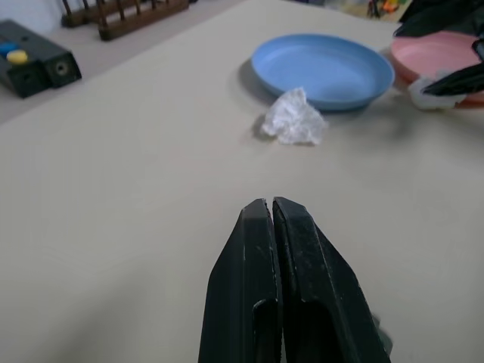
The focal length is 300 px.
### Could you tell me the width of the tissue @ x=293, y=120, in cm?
6.4

